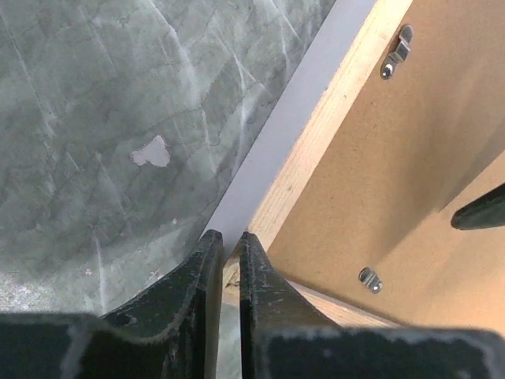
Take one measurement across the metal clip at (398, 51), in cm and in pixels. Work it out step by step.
Actual span: about 2.4 cm
Opposite edges: (384, 79), (412, 27)
Span in pixels = sqrt((412 - 384)^2 + (79 - 27)^2) = 59 px
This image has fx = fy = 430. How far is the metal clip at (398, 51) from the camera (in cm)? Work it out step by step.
Depth = focal length * actual span / span in pixels = 430 * 2.4 / 59 = 17.5 cm
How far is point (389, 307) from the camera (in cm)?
23.6
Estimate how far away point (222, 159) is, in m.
0.16
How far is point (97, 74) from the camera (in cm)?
12.5
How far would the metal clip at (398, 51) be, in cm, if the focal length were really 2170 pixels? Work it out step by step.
Depth = focal length * actual span / span in pixels = 2170 * 2.4 / 59 = 88.3 cm
